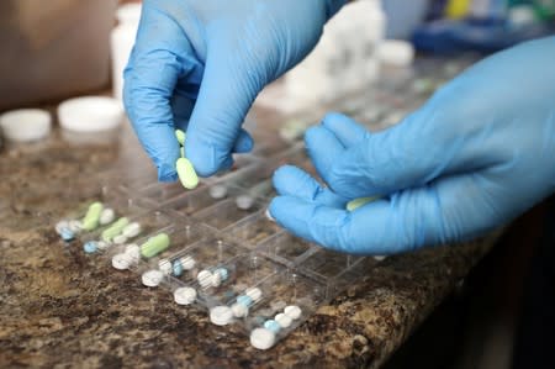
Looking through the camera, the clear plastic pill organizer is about 453mm away.
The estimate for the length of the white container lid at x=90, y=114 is 45mm.
